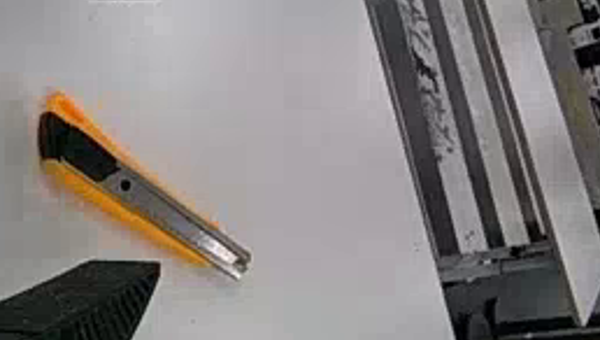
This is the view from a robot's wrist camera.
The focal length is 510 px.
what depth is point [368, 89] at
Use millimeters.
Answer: 554 mm
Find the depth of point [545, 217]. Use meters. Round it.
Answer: 1.09 m
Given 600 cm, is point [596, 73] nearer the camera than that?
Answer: no
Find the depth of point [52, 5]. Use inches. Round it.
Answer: 11 in
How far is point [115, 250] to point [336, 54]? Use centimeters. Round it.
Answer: 32 cm
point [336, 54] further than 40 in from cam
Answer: no
